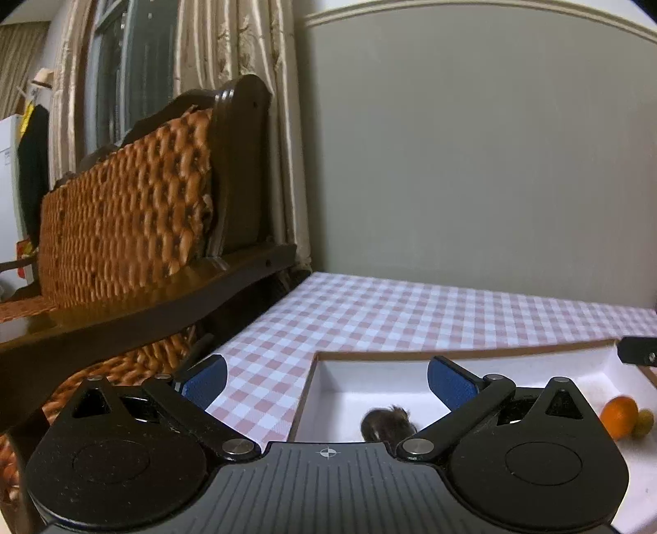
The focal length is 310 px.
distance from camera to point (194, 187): 47.8cm
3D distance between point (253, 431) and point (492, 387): 20.8cm
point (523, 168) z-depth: 41.7cm
